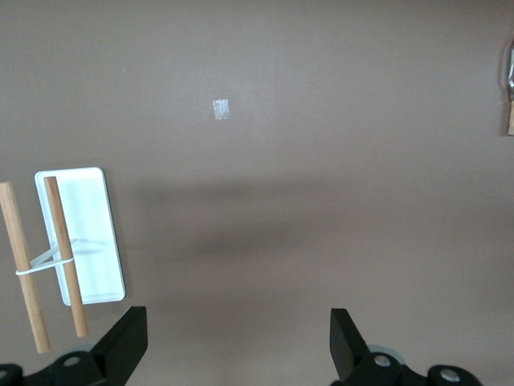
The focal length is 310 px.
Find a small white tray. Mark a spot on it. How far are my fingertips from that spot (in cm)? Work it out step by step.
Where the fingertips would meet: at (239, 314), depth ≈ 16.4 cm
Small white tray: at (83, 188), depth ≈ 52.4 cm
Ahead = object depth - fingertip depth = 52.4 - 16.4 = 36.0 cm
Right of the fingertips ≈ -28.8 cm
Down from the fingertips ≈ -7.6 cm
Total distance = √(ahead² + right² + down²) = √(36.0² + (-28.8)² + (-7.6)²) = 46.7 cm
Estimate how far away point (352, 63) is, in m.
0.521
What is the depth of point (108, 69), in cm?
49.4
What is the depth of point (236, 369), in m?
0.619
